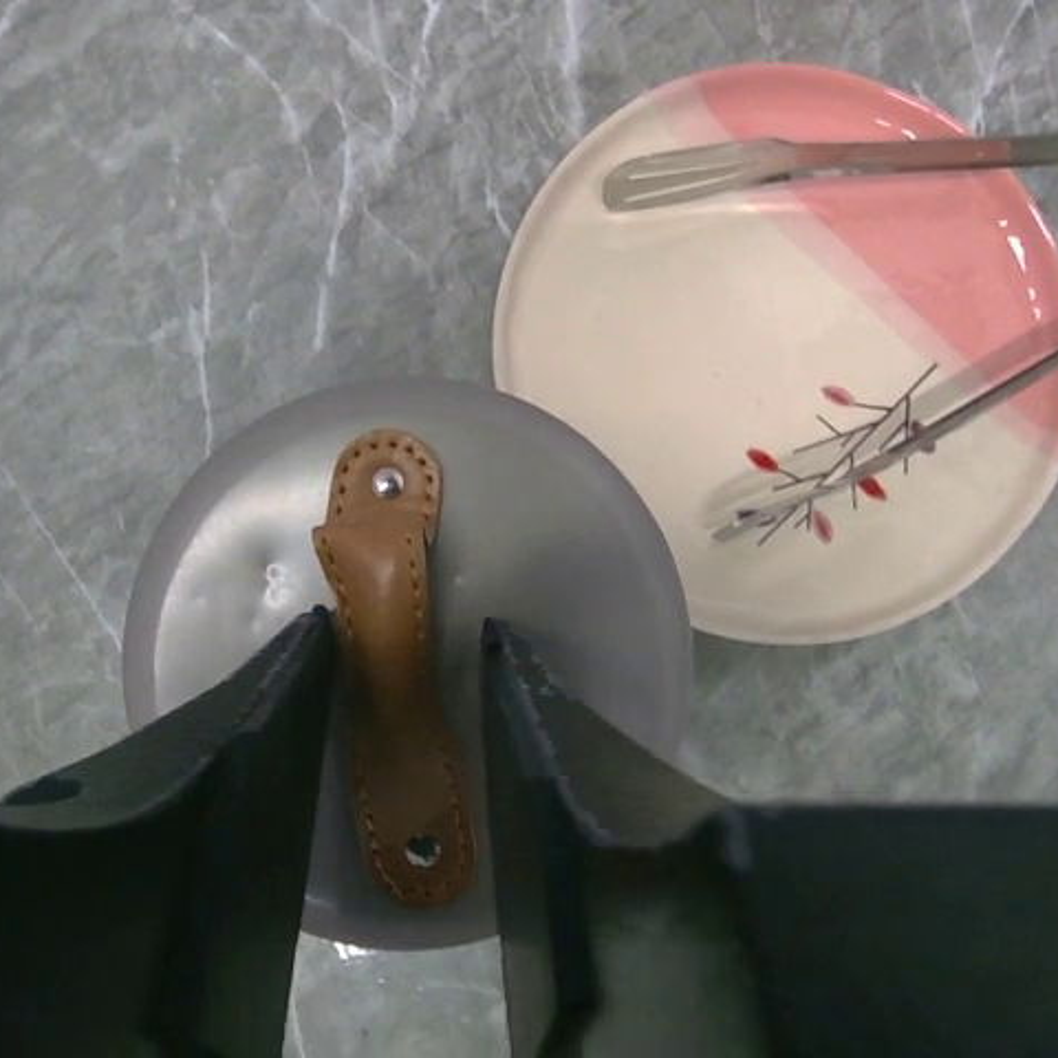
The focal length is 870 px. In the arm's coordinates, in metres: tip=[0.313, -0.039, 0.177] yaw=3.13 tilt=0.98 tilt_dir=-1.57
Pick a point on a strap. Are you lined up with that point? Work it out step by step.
Strap: pixel (384, 552)
Spot straight below the gripper: (405, 637)
Offset right in the image ≈ -0.003 m
Offset up in the image ≈ 0.014 m
Image right, in the arm's axes = (cos(yaw), sin(yaw)) = (cos(3.13), sin(3.13)) = (-1.000, 0.012)
Image up, in the arm's axes = (-sin(yaw), cos(yaw)) = (-0.012, -1.000)
Move = offset right × image right + offset up × image up = -0.003 × (-1.000, 0.012) + 0.014 × (-0.012, -1.000) = (0.003, -0.014) m
Goal = tip + move = (0.313, -0.039) + (0.003, -0.014) = (0.316, -0.053) m
Length of the move = √(0.003² + (-0.014)²) = 0.014 m
Lined up (within 0.02 m)? 0.014 < 0.02, so yes
